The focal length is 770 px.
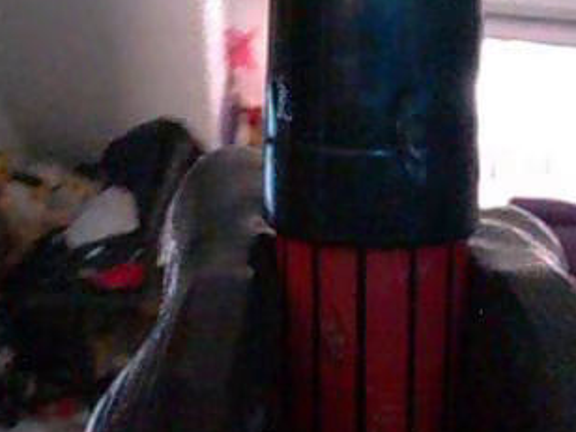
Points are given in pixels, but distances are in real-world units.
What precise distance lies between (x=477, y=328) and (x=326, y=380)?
0.055ft

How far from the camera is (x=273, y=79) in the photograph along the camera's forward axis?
0.260 feet

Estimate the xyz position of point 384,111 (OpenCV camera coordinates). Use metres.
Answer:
(0.009, -0.010, 0.070)

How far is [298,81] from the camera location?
7.3 cm

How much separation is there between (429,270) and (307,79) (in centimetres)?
2.2

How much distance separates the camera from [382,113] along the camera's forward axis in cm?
7.0

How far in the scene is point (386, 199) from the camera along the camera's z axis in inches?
2.82

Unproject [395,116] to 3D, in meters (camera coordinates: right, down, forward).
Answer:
(0.010, -0.009, 0.070)

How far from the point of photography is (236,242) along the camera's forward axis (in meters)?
0.081

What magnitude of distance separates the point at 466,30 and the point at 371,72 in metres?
0.011

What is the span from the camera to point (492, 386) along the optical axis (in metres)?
0.074

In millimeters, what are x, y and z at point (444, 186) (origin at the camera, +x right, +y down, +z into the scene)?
(15, -3, 73)

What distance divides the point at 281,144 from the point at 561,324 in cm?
3.2

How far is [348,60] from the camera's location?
7.0 cm

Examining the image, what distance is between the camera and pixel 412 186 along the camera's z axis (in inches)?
2.82

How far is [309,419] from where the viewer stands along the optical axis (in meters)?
0.079
